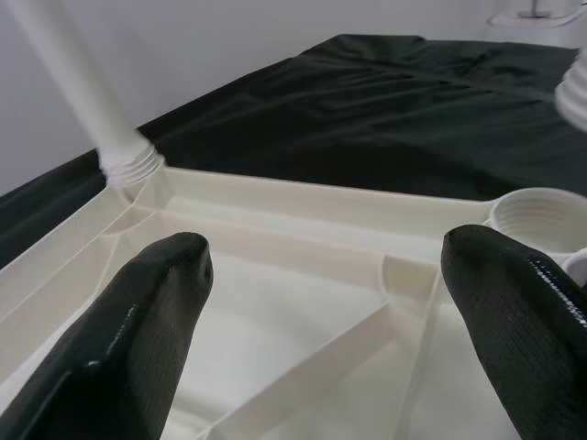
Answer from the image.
The depth at the spot at pixel (535, 311) is 65 mm.
The distance from the camera to the spot at pixel (490, 368) comes out to 80 mm.
The depth of the spot at pixel (170, 402) is 76 mm.
As the crow flies, the spot at pixel (149, 168) to the spot at pixel (490, 368) is 319 mm.
Relative to the camera, the spot at pixel (459, 158) sits at a depth of 336 mm.
In camera coordinates, the spot at pixel (106, 212) has a depth of 325 mm.
The camera is separated from the spot at pixel (149, 168) by 335 mm.
In the real scene, the spot at pixel (170, 402) and the spot at pixel (459, 158) are separated by 326 mm, point to point.
